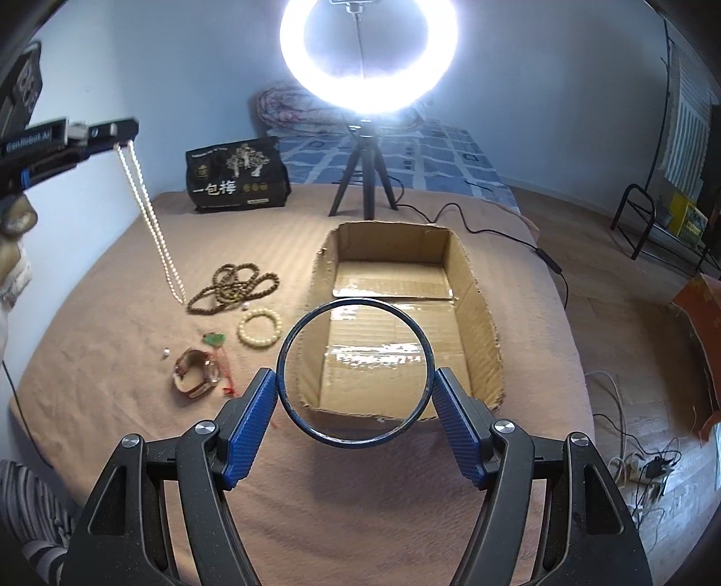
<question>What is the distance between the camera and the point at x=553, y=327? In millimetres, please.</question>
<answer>320 millimeters</answer>
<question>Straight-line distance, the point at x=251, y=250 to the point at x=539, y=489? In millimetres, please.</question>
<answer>521 millimeters</answer>
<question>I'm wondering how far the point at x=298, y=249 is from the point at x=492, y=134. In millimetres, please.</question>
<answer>1522 millimeters</answer>
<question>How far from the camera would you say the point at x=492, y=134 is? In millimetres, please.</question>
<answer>1277 millimeters</answer>
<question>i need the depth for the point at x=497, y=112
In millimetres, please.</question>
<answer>1173 millimeters</answer>
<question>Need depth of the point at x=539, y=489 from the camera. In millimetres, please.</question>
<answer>177 millimeters</answer>
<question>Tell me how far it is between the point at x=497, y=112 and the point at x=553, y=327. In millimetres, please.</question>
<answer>1507 millimeters</answer>
